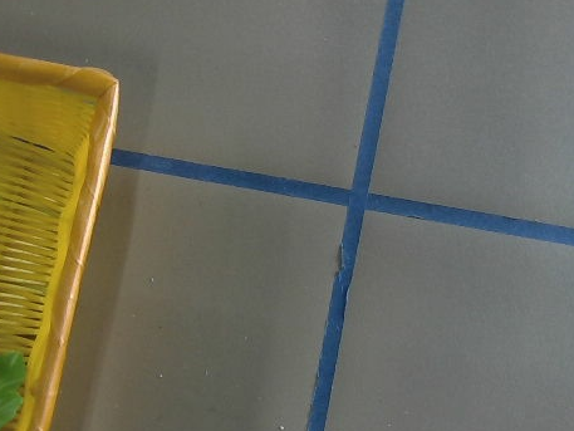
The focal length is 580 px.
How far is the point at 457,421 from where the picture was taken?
0.33m

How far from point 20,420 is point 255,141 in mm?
205

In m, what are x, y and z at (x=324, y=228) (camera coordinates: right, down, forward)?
(0.023, 0.008, 0.349)

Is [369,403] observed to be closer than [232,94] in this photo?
Yes

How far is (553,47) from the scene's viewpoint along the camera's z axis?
354 millimetres

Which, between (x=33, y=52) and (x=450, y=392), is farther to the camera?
(x=33, y=52)

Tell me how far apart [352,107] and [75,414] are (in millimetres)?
249

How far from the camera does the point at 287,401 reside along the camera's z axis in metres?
0.34

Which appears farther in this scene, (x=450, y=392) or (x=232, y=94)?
(x=232, y=94)

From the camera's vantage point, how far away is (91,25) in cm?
36.9

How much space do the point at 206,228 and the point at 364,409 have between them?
0.14m

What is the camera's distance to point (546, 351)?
13.24 inches

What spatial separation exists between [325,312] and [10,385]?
0.18 meters

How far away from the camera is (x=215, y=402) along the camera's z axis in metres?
0.34

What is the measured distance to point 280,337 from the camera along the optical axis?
1.127 feet

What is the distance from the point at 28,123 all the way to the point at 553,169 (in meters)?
0.31

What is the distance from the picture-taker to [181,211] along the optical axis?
35.3 cm

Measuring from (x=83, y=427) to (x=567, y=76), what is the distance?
35.8 cm

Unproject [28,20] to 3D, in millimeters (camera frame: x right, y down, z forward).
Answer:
(-163, -122, 371)

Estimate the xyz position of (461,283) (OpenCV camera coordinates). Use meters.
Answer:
(0.103, 0.040, 0.342)

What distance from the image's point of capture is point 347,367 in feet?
1.12
